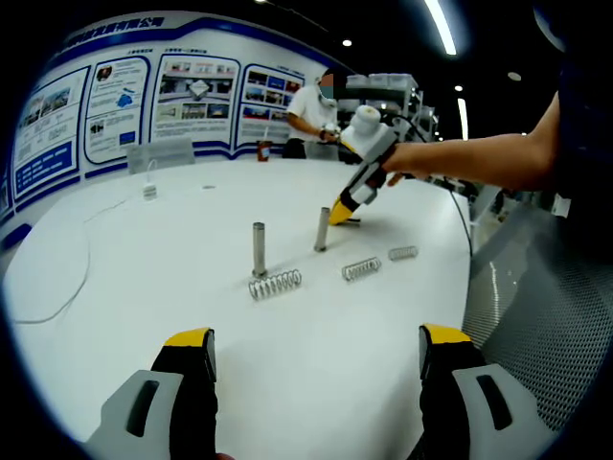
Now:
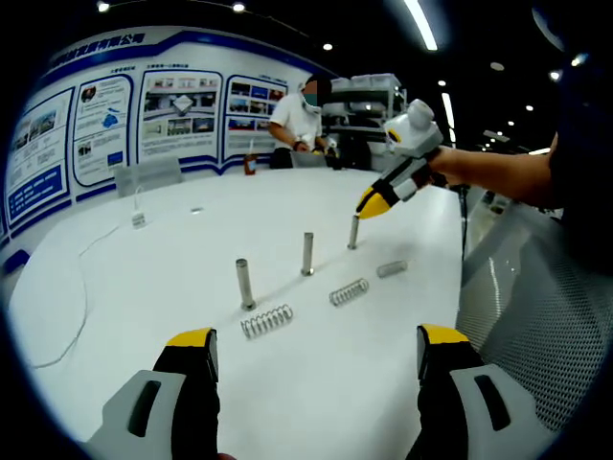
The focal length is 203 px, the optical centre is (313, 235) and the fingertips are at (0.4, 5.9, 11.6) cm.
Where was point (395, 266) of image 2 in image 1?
[406, 251]
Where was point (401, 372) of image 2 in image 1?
[403, 363]
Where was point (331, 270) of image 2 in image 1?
[343, 249]
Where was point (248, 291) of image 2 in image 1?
[261, 258]
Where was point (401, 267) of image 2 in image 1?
[412, 254]
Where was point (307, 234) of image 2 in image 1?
[324, 208]
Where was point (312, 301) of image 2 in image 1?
[323, 274]
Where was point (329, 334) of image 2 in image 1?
[341, 307]
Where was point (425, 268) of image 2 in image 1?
[435, 258]
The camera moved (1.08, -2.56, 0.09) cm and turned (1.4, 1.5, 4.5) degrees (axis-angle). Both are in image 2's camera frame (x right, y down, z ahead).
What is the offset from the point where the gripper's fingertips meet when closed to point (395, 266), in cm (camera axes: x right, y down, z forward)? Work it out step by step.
In image 1: (406, 251)
Lens distortion: too large to triangulate
Estimated depth ≈ 27.9 cm
Right of the camera ≈ 12.1 cm
Down from the camera ≈ 4.6 cm
Offset = (right, down, depth) - fingertips = (12.1, 4.6, 27.9) - (0.4, 5.9, 11.6) = (11.7, -1.3, 16.3) cm
Would closing now pinch that exact spot? no
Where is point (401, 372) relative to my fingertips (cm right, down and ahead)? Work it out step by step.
In image 1: (403, 363)
Lens distortion: too large to triangulate
Estimated depth ≈ 13.6 cm
Right of the camera ≈ 7.7 cm
Down from the camera ≈ 12.0 cm
Offset = (right, down, depth) - fingertips = (7.7, 12.0, 13.6) - (0.4, 5.9, 11.6) = (7.3, 6.1, 2.0) cm
Would closing now pinch that exact spot? no
